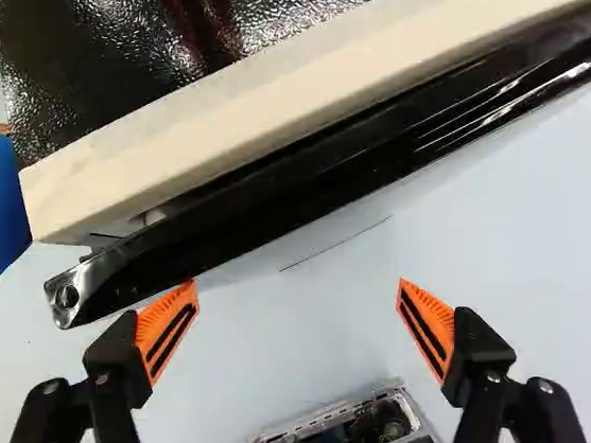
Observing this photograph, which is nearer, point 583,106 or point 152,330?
point 152,330

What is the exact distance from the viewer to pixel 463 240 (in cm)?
89.3

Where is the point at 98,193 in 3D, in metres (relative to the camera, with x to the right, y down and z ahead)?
(-0.119, -0.017, 0.152)

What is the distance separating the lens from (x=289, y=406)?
0.825 meters

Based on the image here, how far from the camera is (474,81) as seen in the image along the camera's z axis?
16.0 cm

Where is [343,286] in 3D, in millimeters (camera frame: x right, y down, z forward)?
(169, 231, 885)

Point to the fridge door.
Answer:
(294, 195)

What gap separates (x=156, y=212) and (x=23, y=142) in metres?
0.101

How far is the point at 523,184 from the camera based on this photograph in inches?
35.74

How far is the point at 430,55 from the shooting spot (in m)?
0.145

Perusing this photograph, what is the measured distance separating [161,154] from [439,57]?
17.0cm

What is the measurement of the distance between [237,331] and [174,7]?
0.892 meters

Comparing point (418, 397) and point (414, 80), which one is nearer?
point (414, 80)

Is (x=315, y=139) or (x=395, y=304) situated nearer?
(x=315, y=139)

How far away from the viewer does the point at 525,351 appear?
2.678 feet

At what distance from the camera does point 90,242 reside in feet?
0.583

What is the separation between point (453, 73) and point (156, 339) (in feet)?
0.749

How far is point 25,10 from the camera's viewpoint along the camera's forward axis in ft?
0.628
